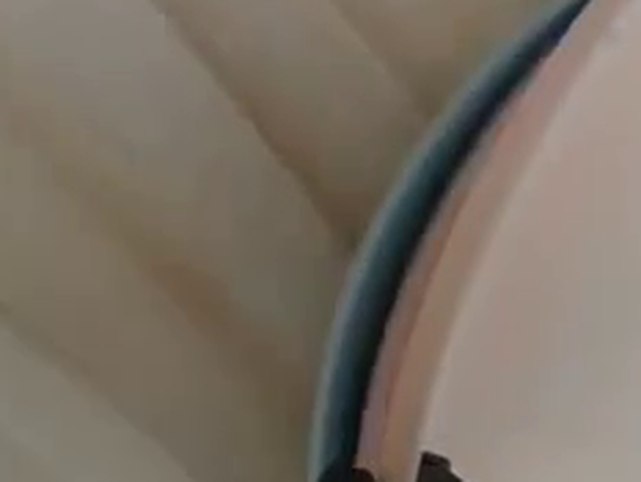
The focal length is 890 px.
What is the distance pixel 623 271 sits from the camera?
116 mm

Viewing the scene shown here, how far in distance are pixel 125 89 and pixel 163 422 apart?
0.197ft

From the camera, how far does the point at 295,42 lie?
0.546 ft

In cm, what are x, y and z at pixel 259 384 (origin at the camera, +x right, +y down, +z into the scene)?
(-1.2, 2.8, 17.0)

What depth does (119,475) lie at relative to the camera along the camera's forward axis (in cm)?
16.2

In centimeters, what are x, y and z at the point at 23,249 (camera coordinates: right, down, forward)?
(-5.0, 0.2, 15.2)

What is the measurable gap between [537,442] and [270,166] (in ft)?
0.246

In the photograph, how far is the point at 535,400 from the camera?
0.375 feet

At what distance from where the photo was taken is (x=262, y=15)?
0.164m

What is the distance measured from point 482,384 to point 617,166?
3.1cm

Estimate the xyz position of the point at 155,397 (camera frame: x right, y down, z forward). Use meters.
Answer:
(-0.031, 0.029, 0.163)

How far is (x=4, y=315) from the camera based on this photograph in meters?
0.152

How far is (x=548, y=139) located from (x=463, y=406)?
0.033 meters

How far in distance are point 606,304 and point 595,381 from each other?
11 millimetres

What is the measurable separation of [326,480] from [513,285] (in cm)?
3.3

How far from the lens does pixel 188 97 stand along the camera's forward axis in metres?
0.160

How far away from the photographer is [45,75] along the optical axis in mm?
151

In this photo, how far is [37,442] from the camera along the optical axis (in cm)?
15.6
